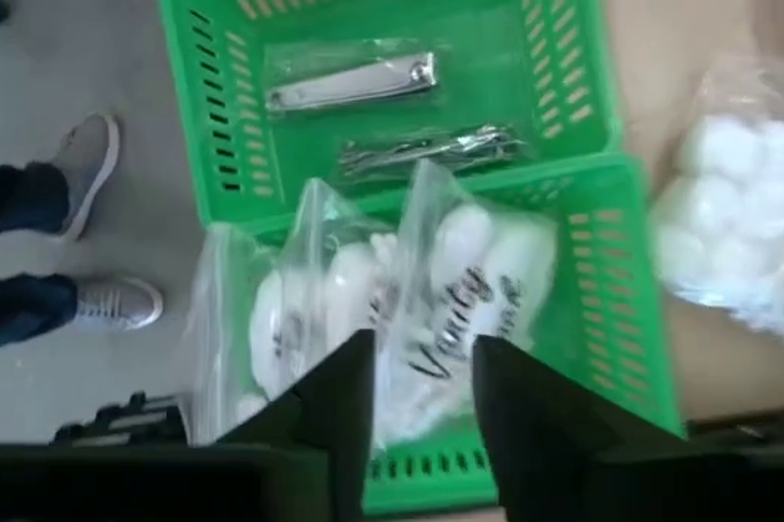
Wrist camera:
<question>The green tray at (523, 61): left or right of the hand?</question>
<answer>Right.</answer>
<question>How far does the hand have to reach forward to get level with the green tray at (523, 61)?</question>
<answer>0.133 meters.</answer>
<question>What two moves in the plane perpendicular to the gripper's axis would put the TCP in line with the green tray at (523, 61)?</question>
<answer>0.053 meters right / 0.067 meters up.</answer>
